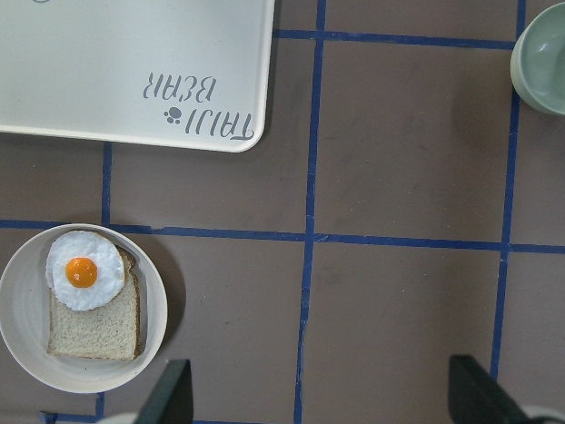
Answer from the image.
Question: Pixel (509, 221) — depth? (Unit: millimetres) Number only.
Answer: 506

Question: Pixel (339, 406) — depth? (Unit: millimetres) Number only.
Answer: 522

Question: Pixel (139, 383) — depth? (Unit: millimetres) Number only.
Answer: 525

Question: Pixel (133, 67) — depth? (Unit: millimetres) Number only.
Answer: 498

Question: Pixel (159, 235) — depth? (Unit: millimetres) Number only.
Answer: 512

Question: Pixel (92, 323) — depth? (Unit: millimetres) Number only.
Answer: 501

